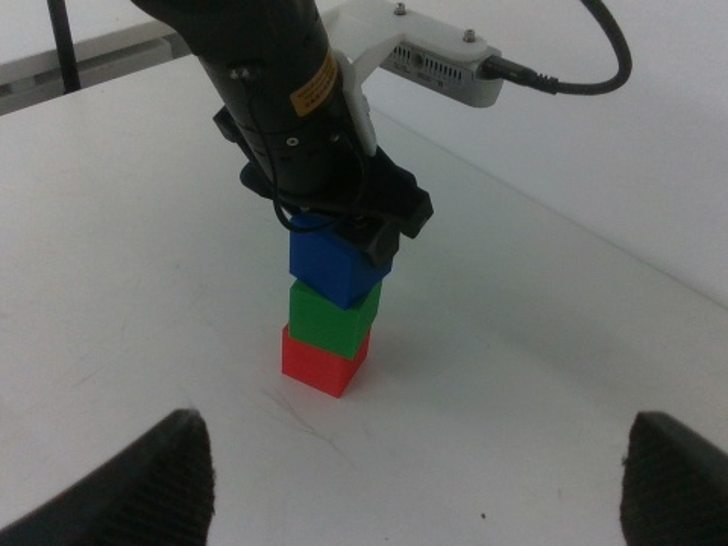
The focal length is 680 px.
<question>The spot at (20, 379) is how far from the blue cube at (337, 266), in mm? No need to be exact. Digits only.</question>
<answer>256</answer>
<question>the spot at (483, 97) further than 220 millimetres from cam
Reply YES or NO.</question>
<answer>YES.</answer>
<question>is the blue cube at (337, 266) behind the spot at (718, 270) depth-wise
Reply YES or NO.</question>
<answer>NO.</answer>
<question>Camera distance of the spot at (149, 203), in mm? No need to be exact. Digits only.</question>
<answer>661</answer>
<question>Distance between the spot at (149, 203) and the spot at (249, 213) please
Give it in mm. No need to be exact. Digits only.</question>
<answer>94</answer>
